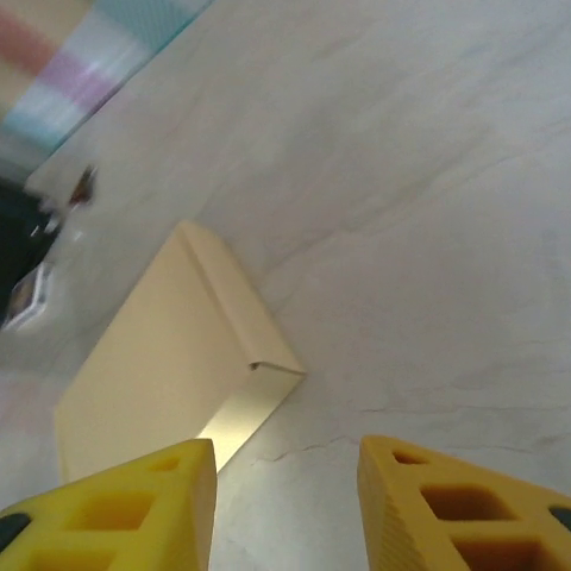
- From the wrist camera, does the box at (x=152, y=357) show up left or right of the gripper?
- Going by the photo, left.
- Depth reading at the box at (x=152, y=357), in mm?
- The box at (x=152, y=357) sits about 305 millimeters away.
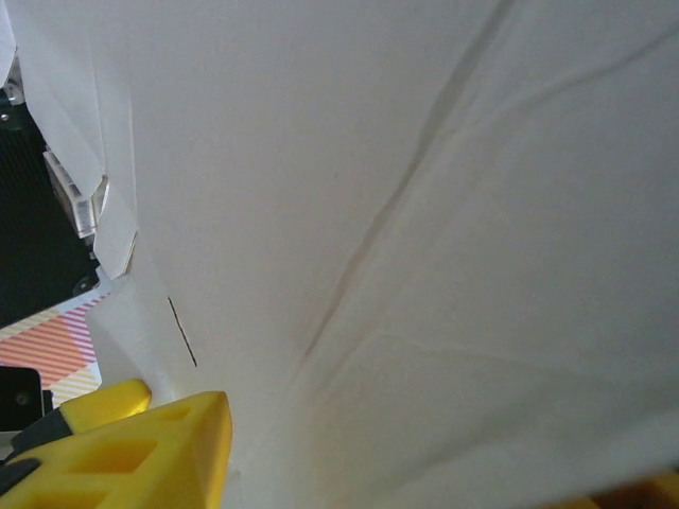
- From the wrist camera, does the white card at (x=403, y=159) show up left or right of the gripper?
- Going by the photo, right.
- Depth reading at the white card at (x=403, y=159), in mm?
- The white card at (x=403, y=159) sits about 91 millimeters away.
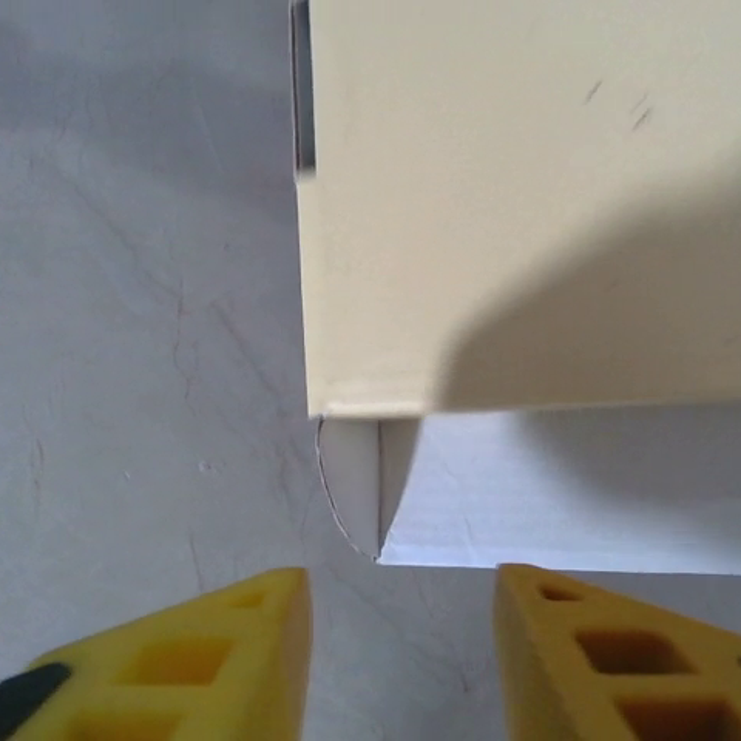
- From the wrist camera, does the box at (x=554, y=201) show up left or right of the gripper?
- Going by the photo, right.
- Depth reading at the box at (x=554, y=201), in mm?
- The box at (x=554, y=201) sits about 111 millimeters away.
